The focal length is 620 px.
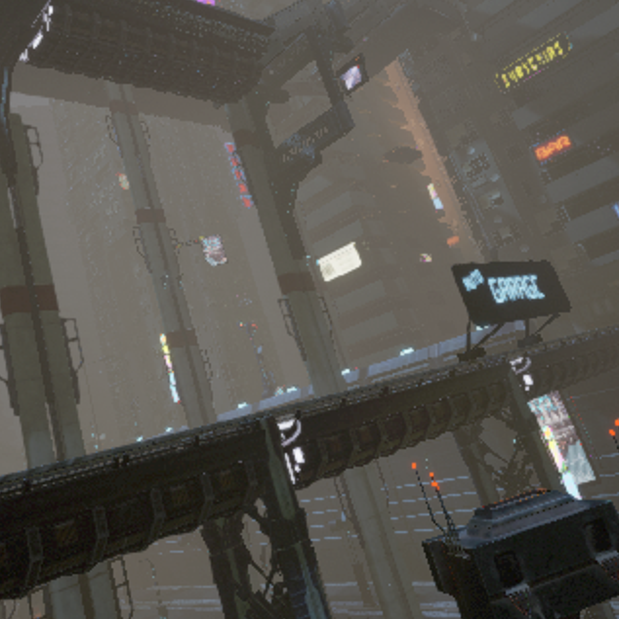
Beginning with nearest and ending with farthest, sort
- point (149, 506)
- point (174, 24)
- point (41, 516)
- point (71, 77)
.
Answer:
point (41, 516) → point (149, 506) → point (174, 24) → point (71, 77)

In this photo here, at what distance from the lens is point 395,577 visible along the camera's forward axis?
3289 centimetres

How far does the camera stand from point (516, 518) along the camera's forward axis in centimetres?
1106

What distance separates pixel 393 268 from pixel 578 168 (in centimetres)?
1995

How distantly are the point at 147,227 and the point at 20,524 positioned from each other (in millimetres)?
32924

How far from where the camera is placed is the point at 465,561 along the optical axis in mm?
10788

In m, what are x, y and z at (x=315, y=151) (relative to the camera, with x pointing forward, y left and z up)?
(33.71, -0.18, 8.69)

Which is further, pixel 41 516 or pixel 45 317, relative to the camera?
pixel 45 317

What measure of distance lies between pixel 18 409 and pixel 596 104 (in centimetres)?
4191

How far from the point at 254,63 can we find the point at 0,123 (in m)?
12.7

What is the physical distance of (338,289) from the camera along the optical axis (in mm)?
63900

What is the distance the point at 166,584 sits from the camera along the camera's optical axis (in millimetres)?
64217

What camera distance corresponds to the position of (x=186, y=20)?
26.2 m

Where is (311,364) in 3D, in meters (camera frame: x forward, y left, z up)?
(33.37, 0.15, -2.65)

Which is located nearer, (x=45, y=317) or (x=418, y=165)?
(x=45, y=317)

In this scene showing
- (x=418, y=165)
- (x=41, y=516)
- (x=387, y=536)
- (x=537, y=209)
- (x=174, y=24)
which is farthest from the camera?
(x=418, y=165)

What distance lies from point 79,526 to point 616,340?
3071 cm

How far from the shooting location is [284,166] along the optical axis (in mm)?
34801

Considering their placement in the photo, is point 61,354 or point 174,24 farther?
point 174,24

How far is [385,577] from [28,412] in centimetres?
1895

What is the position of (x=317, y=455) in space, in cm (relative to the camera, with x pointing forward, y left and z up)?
(1684, -5, -364)

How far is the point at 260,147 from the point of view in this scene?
36.2 m

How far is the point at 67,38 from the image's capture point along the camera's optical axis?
22.4m
